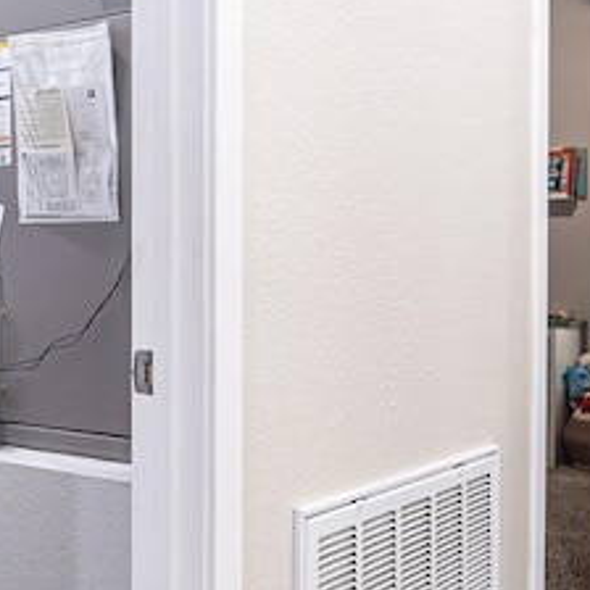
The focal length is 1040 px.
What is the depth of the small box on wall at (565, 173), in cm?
567.2
